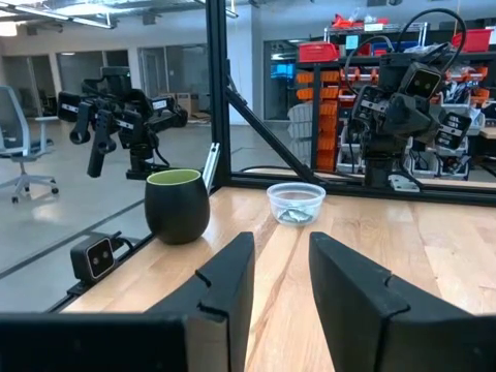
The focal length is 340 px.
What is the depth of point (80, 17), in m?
5.156
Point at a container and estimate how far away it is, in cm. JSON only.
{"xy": [290, 200], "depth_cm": 58.6}
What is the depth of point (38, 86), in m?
5.326
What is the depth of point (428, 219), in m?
0.600
